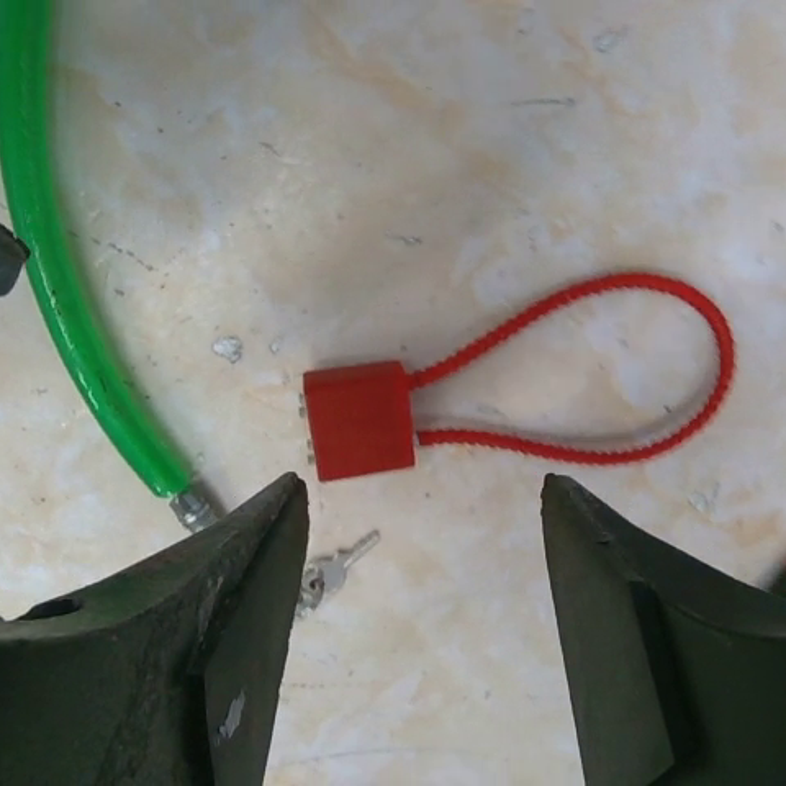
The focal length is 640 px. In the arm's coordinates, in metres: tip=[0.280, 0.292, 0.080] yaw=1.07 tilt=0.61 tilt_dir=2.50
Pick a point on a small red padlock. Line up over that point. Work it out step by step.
Small red padlock: pixel (359, 420)
Going straight down, the gripper lands at: (416, 424)
Error right in the image ~ -0.016 m
Error up in the image ~ 0.003 m
Image right, in the arm's axes = (cos(yaw), sin(yaw)) = (cos(1.07), sin(1.07)) = (0.480, 0.877)
Image up, in the arm's axes = (-sin(yaw), cos(yaw)) = (-0.877, 0.480)
Move = error right * image right + error up * image up = -0.016 * (0.480, 0.877) + 0.003 * (-0.877, 0.480) = (-0.010, -0.013) m
New position = tip + move = (0.280, 0.292) + (-0.010, -0.013) = (0.270, 0.279) m
Distance to move = sqrt((-0.010)**2 + (-0.013)**2) = 0.016 m
Lined up before moving (within 0.02 m)? 0.016 < 0.02, so yes
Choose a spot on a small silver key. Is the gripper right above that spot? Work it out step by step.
Small silver key: pixel (323, 570)
Going straight down, the gripper lands at: (416, 424)
Error right in the image ~ -0.032 m
Error up in the image ~ -0.061 m
Image right, in the arm's axes = (cos(yaw), sin(yaw)) = (cos(1.07), sin(1.07)) = (0.480, 0.877)
Image up, in the arm's axes = (-sin(yaw), cos(yaw)) = (-0.877, 0.480)
Move = error right * image right + error up * image up = -0.032 * (0.480, 0.877) + (-0.061) * (-0.877, 0.480) = (0.038, -0.057) m
New position = tip + move = (0.280, 0.292) + (0.038, -0.057) = (0.318, 0.235) m
Distance to move = sqrt(0.038**2 + (-0.057)**2) = 0.069 m
Lined up (within 0.02 m)? 0.069 >= 0.02, so no
